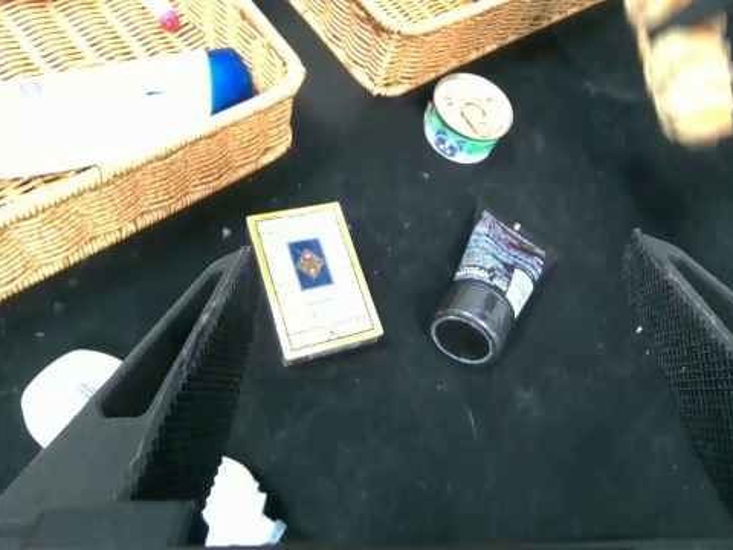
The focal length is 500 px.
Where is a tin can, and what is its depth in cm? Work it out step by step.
Position in the image: (469, 109)
Edges: (437, 151), (491, 83)
Apparent span = sqrt((491 - 437)^2 + (151 - 83)^2) = 87 px
Actual span: about 6.9 cm
Distance from the camera = focal length * actual span / apparent span = 500 * 6.9 / 87 = 39.7 cm
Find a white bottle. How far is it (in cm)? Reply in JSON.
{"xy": [77, 119], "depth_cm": 28.1}
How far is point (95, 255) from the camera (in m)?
0.293
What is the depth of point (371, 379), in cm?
30.6
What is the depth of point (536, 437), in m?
0.314
